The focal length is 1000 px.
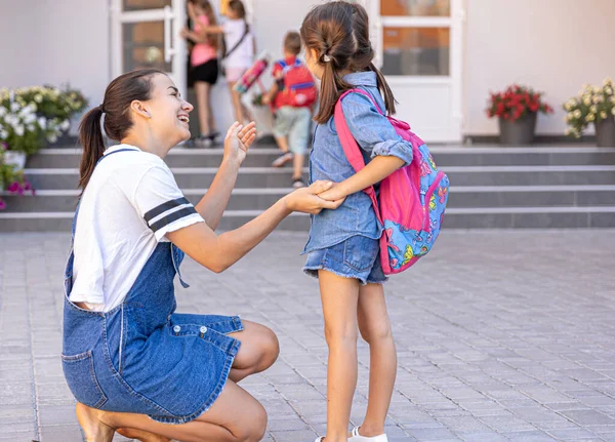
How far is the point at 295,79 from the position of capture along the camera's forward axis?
10.6 m

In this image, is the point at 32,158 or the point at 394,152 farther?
the point at 32,158

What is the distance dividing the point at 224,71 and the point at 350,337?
8.98m

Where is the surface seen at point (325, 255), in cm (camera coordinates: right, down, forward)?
(6, 12, 338)

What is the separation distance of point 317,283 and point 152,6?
6.23m

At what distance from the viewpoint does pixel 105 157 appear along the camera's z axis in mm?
3260

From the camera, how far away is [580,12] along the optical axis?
12727 millimetres

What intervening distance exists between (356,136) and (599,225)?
7584mm

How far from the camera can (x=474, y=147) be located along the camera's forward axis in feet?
37.5

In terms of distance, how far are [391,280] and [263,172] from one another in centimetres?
359

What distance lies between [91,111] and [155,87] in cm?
26

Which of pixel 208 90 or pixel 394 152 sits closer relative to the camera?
pixel 394 152

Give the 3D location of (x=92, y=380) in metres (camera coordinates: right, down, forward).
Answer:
(-0.67, 0.50, 3.16)

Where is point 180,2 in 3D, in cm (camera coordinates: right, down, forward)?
(-152, -262, 1207)

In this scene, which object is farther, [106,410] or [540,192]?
[540,192]

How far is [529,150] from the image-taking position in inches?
434

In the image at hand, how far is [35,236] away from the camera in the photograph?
9.81m

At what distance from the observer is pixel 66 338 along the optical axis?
3258 mm

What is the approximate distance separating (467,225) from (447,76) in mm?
3061

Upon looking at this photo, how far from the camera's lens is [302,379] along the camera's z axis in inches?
183

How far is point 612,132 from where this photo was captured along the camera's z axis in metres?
11.1
